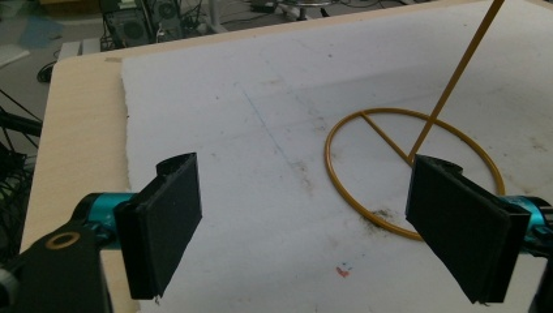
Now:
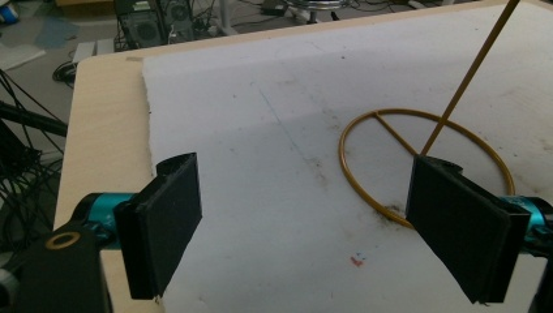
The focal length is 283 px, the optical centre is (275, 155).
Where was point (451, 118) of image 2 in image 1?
[440, 116]
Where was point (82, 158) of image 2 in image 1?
[55, 166]
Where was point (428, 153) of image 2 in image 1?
[418, 153]
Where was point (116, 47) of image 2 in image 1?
[103, 47]
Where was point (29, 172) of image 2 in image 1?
[13, 177]
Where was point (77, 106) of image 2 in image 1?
[51, 110]
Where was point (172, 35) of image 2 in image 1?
[160, 34]
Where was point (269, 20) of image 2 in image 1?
[258, 17]
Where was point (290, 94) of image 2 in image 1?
[275, 94]
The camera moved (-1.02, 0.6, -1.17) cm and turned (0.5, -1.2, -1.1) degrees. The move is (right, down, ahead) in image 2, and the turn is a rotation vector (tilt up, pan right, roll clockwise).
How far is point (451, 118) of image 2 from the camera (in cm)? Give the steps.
In image 1: (440, 116)
Lens distortion: small
Without the rotation = (440, 116) rotated by (-0.5, 1.2, 1.1) degrees = (449, 121)
Shift in y = 121 − 118 = 3 px, too small to triangulate
Depth ≈ 32.7 cm
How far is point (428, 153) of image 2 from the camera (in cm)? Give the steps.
In image 1: (418, 153)
Lens distortion: small
Without the rotation = (418, 153) rotated by (-0.5, 1.2, 1.1) degrees = (426, 158)
Shift in y = 158 − 153 = 5 px, too small to triangulate
Depth ≈ 28.4 cm
